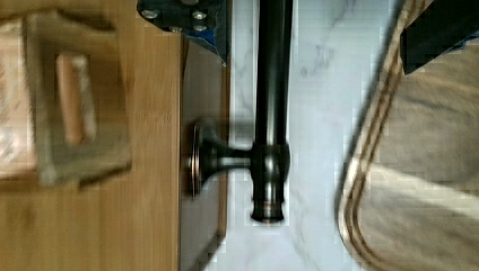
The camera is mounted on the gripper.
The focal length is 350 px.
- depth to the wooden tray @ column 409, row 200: 11.1 inches
